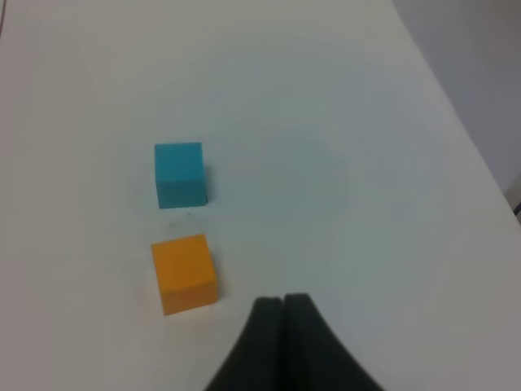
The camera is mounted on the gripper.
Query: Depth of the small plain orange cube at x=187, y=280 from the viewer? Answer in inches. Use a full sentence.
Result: The small plain orange cube at x=187, y=280 is at a depth of 13.8 inches.
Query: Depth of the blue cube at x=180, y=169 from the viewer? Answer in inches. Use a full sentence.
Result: The blue cube at x=180, y=169 is at a depth of 16.4 inches.
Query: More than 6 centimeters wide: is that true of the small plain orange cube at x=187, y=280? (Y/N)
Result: N
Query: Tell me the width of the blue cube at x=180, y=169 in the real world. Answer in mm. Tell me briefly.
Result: In reality, the blue cube at x=180, y=169 is 39 millimeters wide.
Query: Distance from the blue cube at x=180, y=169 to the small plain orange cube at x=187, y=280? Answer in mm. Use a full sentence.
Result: The direct distance between the small plain orange cube at x=187, y=280 and the blue cube at x=180, y=169 works out to 106 millimeters.
